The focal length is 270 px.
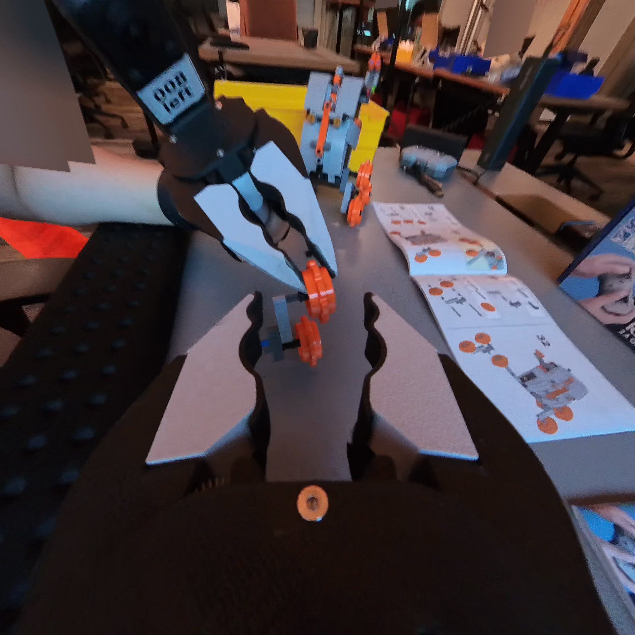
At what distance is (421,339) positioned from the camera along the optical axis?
99 mm

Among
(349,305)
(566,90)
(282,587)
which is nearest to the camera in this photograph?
(282,587)

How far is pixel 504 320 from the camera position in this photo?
0.869 ft

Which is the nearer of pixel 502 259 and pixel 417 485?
pixel 417 485

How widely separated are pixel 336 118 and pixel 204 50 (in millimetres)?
1376

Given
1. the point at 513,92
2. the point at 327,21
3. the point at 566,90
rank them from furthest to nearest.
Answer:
the point at 327,21
the point at 566,90
the point at 513,92

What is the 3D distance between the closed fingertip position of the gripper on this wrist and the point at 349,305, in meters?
0.121

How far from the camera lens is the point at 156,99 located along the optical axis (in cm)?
16.9

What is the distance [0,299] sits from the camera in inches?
13.91

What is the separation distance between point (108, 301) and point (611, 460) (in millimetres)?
394

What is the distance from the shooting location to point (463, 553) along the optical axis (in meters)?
0.044

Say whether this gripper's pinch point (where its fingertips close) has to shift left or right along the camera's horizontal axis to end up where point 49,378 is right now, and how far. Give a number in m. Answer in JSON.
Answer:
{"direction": "left", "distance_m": 0.171}

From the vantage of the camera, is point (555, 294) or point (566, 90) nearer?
point (555, 294)

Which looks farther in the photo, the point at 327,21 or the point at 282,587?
the point at 327,21

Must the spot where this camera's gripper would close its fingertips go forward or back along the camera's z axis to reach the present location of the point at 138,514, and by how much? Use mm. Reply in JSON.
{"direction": "back", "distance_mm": 101}

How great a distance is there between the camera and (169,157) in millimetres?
186

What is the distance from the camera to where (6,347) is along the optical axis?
22.9 cm

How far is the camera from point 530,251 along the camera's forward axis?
0.366 m

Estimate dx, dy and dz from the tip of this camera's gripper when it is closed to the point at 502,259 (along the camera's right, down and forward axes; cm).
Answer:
(22.6, -5.7, 17.0)

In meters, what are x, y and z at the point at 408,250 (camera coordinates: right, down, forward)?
(0.109, -0.080, 0.318)

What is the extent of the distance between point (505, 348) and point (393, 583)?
0.258 meters

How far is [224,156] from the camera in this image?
0.178 metres

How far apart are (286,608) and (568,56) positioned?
2.660m

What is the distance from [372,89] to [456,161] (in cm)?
26.0

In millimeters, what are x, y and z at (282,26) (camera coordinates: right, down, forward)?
(-269, -2221, 2036)

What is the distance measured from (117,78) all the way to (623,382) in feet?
1.400

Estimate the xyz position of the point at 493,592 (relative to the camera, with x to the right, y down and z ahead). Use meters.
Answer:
(0.026, 0.041, 0.040)
